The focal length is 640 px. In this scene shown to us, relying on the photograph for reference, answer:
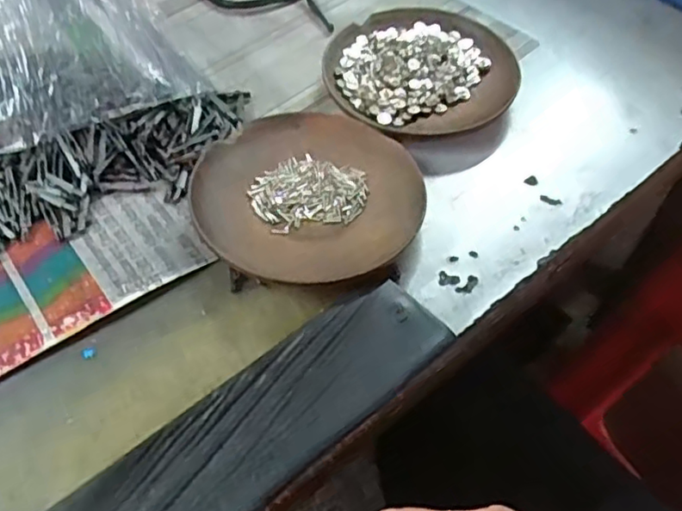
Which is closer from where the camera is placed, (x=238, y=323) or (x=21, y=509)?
(x=21, y=509)

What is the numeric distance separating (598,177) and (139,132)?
25.2cm

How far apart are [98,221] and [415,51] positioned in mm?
210

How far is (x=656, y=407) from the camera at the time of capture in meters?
0.864

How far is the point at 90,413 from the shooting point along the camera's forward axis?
0.888 ft

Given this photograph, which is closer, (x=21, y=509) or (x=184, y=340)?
(x=21, y=509)

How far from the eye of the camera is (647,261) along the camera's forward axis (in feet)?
1.892

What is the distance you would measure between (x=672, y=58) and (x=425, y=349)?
28.4 centimetres

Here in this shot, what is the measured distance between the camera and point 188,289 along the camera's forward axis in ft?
1.005

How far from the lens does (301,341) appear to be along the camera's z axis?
0.915 ft

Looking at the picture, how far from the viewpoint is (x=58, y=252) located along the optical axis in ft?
1.049

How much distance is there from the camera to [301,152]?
349 mm

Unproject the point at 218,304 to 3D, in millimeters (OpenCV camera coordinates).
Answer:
(-58, 23, 302)

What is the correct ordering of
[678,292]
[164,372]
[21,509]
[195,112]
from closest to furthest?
[21,509] → [164,372] → [195,112] → [678,292]

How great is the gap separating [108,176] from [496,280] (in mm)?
210

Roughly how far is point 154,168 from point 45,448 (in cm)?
15.3

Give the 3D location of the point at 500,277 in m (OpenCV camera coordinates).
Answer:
(0.078, 0.011, 0.311)

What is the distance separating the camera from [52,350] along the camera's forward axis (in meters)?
0.288

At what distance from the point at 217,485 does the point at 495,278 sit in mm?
159

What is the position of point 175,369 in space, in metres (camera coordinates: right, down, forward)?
(-0.073, 0.050, 0.283)

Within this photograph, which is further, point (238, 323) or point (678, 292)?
point (678, 292)

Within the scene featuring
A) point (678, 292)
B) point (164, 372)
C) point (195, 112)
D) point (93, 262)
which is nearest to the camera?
point (164, 372)

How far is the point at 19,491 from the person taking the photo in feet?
0.827
